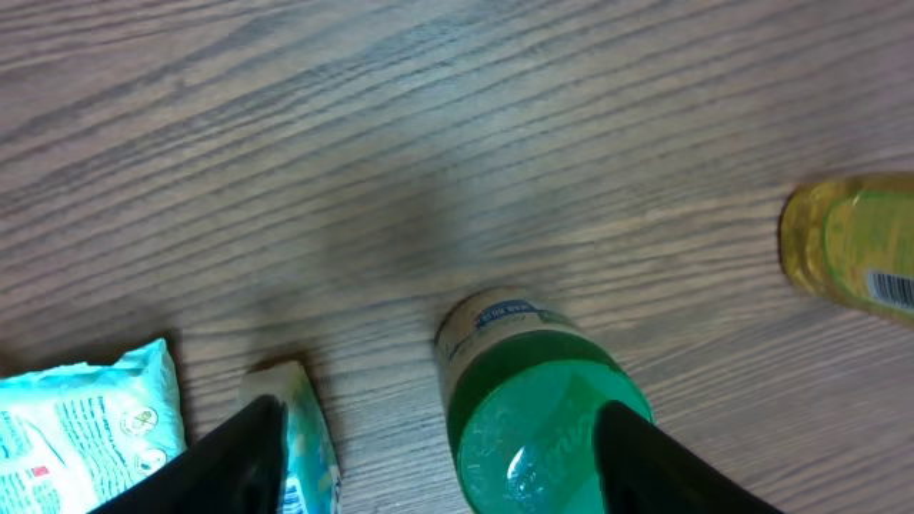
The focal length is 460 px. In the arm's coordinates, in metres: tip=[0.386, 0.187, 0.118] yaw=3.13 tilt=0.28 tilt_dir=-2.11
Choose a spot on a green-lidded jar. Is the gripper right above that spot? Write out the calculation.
Green-lidded jar: at (531, 379)
Going straight down, the gripper lands at: (415, 281)
Gap right in the picture ≈ 0.029 m
Gap up in the picture ≈ -0.009 m
Picture right, in the arm's axes = (cos(yaw), sin(yaw)) = (cos(3.13), sin(3.13)) = (-1.000, 0.012)
Picture up, in the arm's axes = (-sin(yaw), cos(yaw)) = (-0.012, -1.000)
Move = gap right * picture right + gap up * picture up = 0.029 * (-1.000, 0.012) + (-0.009) * (-0.012, -1.000) = (-0.029, 0.009) m
New position = tip + move = (0.386, 0.187) + (-0.029, 0.009) = (0.357, 0.196) m
Length of the move = sqrt((-0.029)^2 + 0.009^2) = 0.030 m
Lined up (within 0.02 m)? 0.030 >= 0.02, so no
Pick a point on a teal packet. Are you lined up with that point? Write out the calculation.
Teal packet: at (90, 416)
Going straight down, the gripper lands at: (415, 281)
Gap right in the picture ≈ -0.129 m
Gap up in the picture ≈ -0.045 m
Picture right, in the arm's axes = (cos(yaw), sin(yaw)) = (cos(3.13), sin(3.13)) = (-1.000, 0.012)
Picture up, in the arm's axes = (-sin(yaw), cos(yaw)) = (-0.012, -1.000)
Move = gap right * picture right + gap up * picture up = -0.129 * (-1.000, 0.012) + (-0.045) * (-0.012, -1.000) = (0.130, 0.043) m
New position = tip + move = (0.386, 0.187) + (0.130, 0.043) = (0.516, 0.230) m
Length of the move = sqrt(0.130^2 + 0.043^2) = 0.137 m
Lined up (within 0.02 m)? 0.137 >= 0.02, so no
